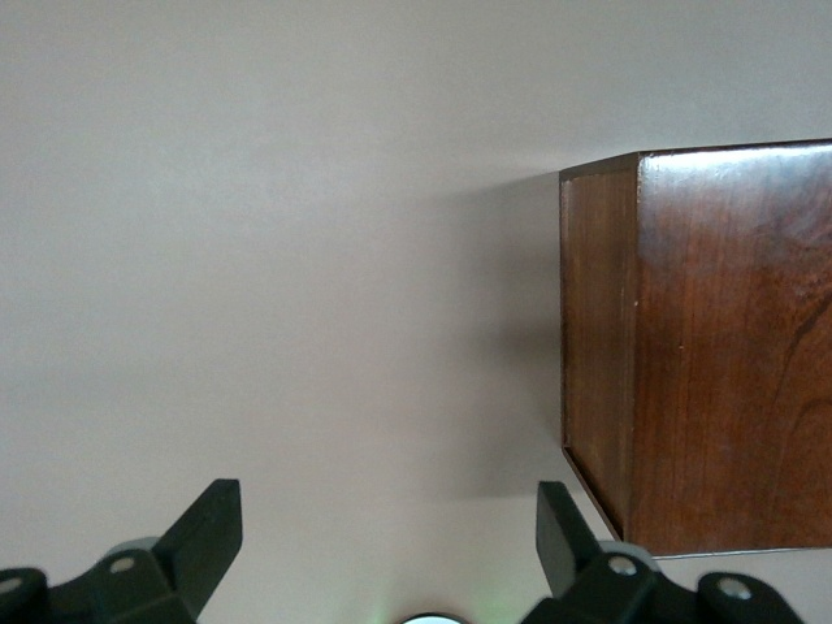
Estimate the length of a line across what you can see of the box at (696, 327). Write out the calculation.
Physical size ≈ 33.8 cm
Edge pixels: (695, 150), (699, 552)
Apparent size = sqrt((699 - 695)^2 + (552 - 150)^2) = 402 px
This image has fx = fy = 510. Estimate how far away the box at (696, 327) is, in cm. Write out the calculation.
Distance from the camera = focal length * physical size / apparent size = 510 * 33.8 / 402 = 42.9 cm
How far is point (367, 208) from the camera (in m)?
0.58
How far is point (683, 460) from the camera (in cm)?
41.8
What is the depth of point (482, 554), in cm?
68.3
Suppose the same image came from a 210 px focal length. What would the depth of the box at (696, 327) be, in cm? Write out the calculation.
Distance from the camera = focal length * physical size / apparent size = 210 * 33.8 / 402 = 17.7 cm
